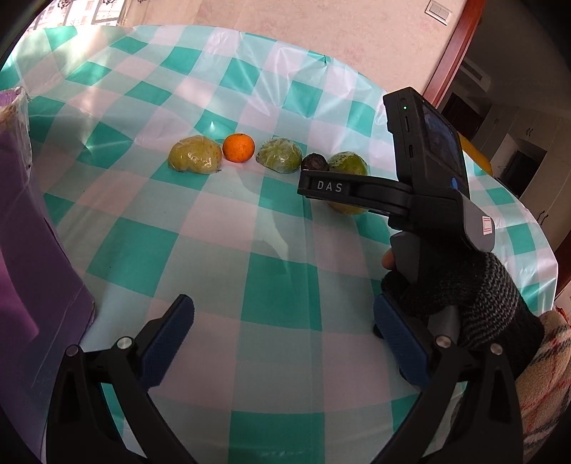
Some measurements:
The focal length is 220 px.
camera-to-spot at pixel (144, 165) distance = 19.2cm
distance camera to the spot at pixel (306, 168) = 26.9cm
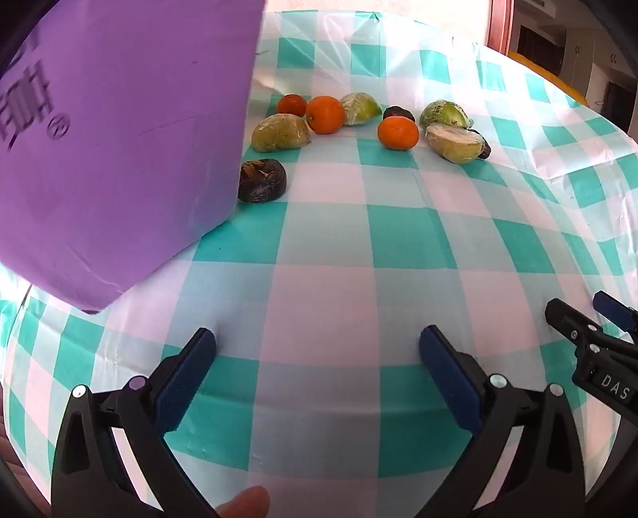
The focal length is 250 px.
camera-to-spot at pixel (154, 254) distance = 12.5cm
distance camera to the spot at pixel (327, 313) = 12.5cm
